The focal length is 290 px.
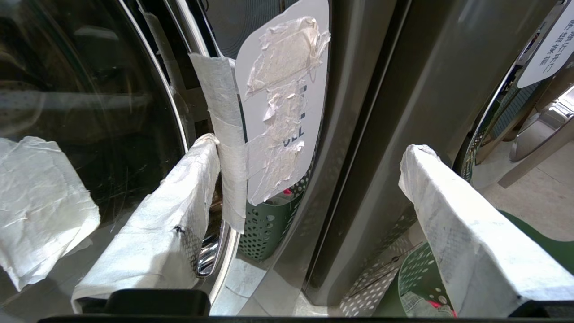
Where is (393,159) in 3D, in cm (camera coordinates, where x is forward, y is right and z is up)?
(30.8, 11.2, 0.4)

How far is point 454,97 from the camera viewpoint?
0.279 metres

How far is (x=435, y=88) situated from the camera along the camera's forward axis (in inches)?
10.20

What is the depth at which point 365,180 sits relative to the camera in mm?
326

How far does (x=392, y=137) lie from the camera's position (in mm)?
288

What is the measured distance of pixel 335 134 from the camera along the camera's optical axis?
27.5 cm

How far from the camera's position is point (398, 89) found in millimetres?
252

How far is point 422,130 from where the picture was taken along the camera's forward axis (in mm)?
297

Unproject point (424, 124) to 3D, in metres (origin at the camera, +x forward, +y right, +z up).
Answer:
(0.292, 0.138, 0.039)

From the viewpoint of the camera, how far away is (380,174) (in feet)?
1.043

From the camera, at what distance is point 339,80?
230 millimetres
